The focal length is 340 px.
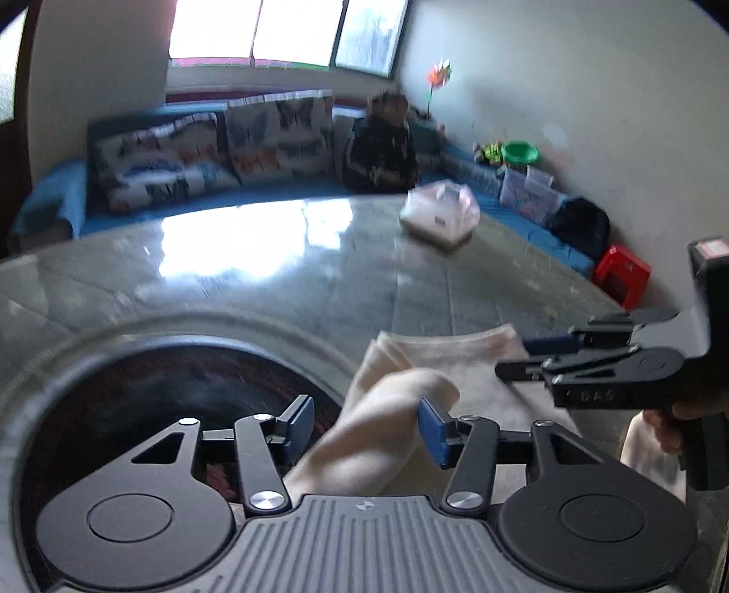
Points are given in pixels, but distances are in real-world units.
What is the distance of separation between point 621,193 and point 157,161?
2.459 meters

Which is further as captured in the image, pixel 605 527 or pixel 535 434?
pixel 535 434

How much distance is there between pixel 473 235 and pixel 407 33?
3038 millimetres

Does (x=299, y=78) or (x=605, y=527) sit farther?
(x=299, y=78)

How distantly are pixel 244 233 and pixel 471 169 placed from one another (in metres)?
2.129

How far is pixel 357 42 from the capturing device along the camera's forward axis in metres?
2.173

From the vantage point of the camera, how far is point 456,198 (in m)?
0.437

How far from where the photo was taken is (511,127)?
1916 mm

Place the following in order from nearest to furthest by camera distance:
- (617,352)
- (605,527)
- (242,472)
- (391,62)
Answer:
(605,527) < (242,472) < (617,352) < (391,62)

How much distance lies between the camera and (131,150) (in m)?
1.073

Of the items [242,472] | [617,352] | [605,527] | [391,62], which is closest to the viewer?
[605,527]

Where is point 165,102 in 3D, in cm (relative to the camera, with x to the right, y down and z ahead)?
(-101.7, -110.1, 121.9)

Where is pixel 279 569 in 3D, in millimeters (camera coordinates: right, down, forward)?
(-14, 39, 41)

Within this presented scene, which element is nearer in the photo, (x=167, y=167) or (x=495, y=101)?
(x=167, y=167)

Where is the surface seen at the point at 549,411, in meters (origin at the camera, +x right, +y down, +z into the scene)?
(0.139, 0.068, 0.223)

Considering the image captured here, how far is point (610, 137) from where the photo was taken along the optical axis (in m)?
1.407

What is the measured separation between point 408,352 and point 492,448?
16.4 cm

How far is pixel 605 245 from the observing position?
155.4 centimetres

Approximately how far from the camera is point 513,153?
186.9 cm

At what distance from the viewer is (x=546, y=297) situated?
0.386m

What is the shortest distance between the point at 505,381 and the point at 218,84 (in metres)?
2.448

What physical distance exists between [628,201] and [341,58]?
242.7 centimetres

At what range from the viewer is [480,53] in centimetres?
184.1
